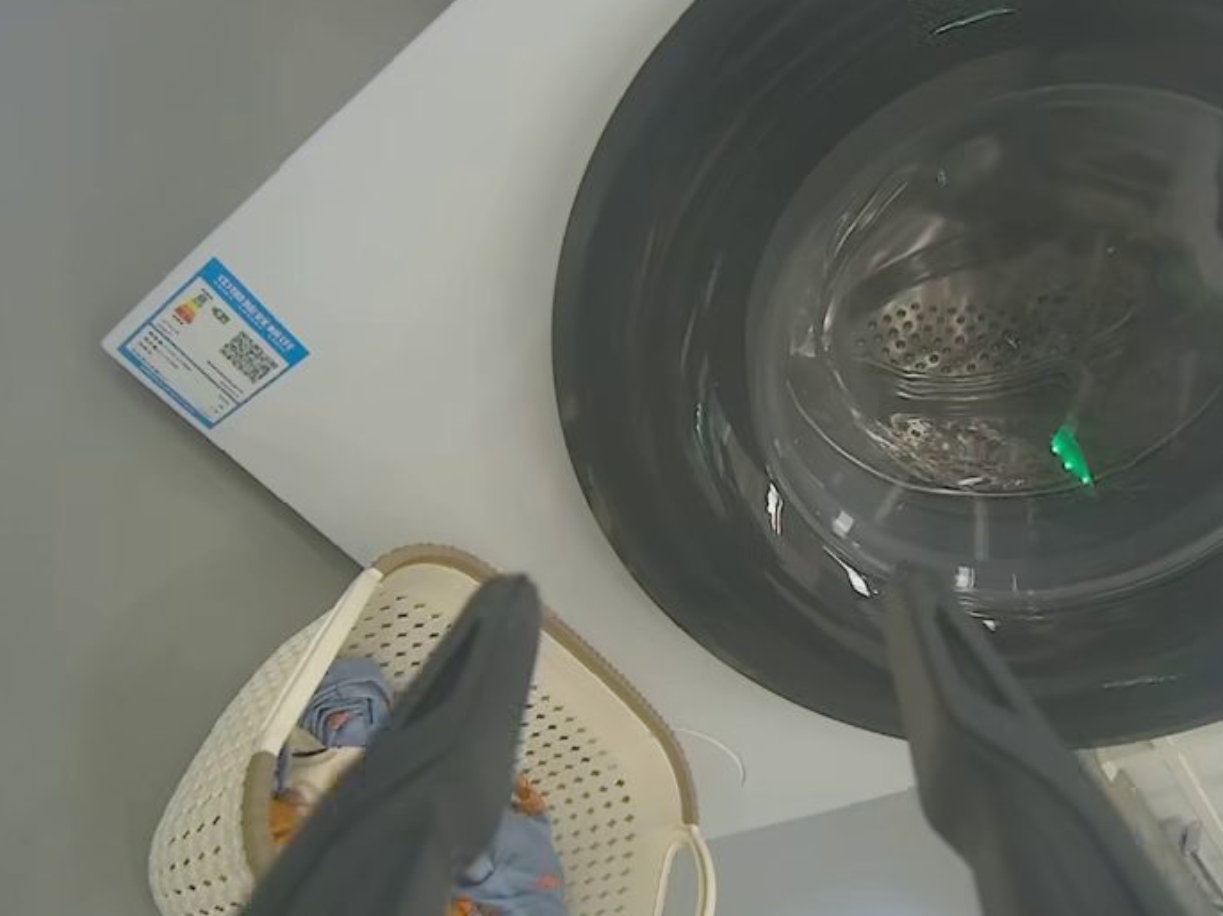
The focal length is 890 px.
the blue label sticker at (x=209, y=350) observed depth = 48.9 centimeters
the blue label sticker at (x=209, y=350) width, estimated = 6.5 centimeters
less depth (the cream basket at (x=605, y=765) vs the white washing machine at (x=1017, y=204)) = the white washing machine
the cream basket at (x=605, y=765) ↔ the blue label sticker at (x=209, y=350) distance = 36.1 centimeters
